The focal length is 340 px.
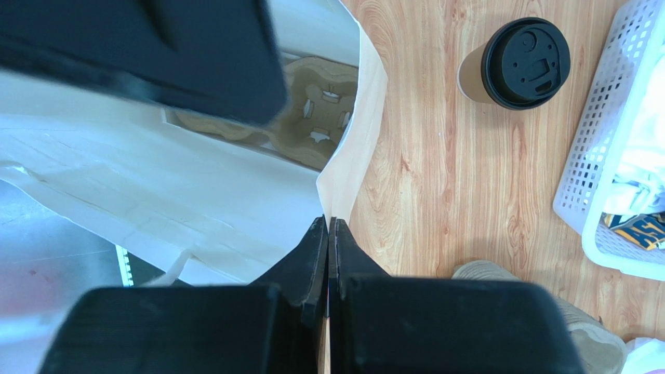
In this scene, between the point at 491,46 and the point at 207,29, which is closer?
the point at 207,29

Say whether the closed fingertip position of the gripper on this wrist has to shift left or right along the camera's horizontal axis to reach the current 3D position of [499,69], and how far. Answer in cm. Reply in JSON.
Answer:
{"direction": "right", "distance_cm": 16.7}

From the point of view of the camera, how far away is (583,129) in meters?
0.426

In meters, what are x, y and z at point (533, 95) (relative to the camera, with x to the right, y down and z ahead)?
(0.201, -0.089, 0.326)

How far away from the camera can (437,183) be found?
17.54 inches

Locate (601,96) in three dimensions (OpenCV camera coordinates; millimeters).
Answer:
(335, -109, 407)

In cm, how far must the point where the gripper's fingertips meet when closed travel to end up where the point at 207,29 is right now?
10.2

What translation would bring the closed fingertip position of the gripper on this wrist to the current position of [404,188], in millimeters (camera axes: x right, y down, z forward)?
(101, -13, 293)

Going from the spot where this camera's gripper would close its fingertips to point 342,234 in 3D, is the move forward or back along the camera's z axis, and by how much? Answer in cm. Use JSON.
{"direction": "back", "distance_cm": 3.0}

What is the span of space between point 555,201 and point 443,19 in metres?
0.286

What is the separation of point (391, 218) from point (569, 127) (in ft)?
0.891

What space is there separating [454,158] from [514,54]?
15.2cm

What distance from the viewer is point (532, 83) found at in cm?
32.6

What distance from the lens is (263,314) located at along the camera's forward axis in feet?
0.110

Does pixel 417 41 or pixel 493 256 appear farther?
pixel 493 256

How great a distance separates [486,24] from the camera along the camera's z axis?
41.2 centimetres

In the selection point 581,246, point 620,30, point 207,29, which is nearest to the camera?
point 207,29

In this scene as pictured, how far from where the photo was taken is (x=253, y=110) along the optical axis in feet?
0.249

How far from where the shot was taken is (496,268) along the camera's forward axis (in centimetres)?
41.0

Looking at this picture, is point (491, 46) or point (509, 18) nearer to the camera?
point (491, 46)

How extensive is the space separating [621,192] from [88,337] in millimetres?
562

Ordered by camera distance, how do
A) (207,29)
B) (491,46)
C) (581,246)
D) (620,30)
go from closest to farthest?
(207,29) → (491,46) → (620,30) → (581,246)

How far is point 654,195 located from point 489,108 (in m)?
0.231

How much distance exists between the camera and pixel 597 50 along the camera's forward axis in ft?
1.417

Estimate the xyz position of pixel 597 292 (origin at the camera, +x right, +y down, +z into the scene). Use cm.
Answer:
(40.8, 16.3, 50.3)

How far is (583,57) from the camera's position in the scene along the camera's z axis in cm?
43.2

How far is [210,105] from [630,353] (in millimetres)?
671
